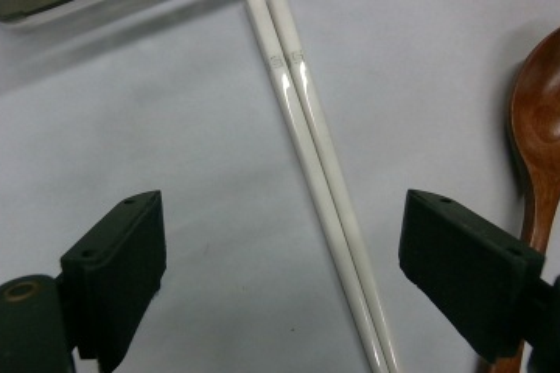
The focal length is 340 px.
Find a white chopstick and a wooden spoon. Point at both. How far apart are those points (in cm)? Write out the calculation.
White chopstick: pixel (262, 22), depth: about 14.3 cm
Wooden spoon: pixel (548, 101), depth: about 13.5 cm
Gap across the image: about 12.1 cm
Depth gap = 14.3 - 13.5 = 0.8 cm
Straight-line distance = sqrt(gap across the image^2 + depth gap^2) = sqrt(12.1^2 + 0.8^2) = 12.1 cm
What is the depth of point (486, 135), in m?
0.15
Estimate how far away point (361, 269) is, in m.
0.14
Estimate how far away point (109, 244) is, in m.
0.07
